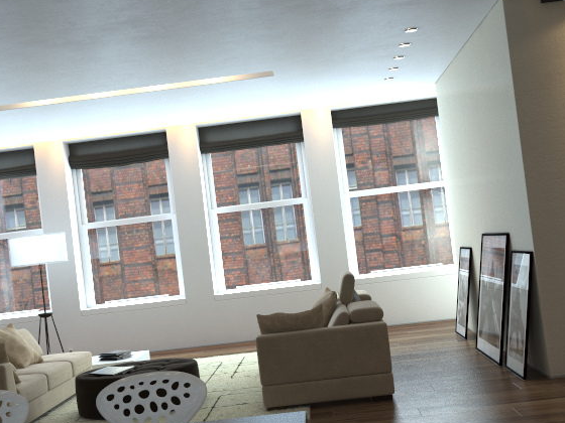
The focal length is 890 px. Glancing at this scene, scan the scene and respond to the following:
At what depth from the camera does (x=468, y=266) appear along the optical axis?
9813 millimetres

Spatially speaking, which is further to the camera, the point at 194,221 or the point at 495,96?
the point at 194,221

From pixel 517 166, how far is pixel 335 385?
227 cm

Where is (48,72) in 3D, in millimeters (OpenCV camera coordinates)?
(-2041, -1221, 7786)

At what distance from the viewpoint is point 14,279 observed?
12.5 metres

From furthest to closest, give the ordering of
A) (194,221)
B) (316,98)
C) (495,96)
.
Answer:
1. (194,221)
2. (316,98)
3. (495,96)

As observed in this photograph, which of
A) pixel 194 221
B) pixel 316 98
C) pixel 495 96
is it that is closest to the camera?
pixel 495 96

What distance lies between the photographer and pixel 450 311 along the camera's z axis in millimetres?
11908

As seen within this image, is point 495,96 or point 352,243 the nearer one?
point 495,96

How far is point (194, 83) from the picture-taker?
30.4 ft

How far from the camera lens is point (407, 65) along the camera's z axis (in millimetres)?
9589

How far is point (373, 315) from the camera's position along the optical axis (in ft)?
22.8

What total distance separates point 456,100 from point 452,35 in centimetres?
142

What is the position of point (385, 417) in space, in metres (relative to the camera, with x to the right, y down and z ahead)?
(0.71, 1.42, 6.16)

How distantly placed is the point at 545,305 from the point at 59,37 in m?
4.22

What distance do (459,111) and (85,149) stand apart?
5.49 meters

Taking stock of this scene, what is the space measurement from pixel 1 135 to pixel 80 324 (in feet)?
9.23

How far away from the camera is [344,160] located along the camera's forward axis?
1239 centimetres

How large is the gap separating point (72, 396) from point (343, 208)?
500 centimetres

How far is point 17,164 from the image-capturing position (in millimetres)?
12481

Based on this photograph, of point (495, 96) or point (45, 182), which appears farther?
point (45, 182)

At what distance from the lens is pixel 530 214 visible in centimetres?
696

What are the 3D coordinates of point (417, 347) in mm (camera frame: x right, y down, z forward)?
(1428, 1450, 9512)
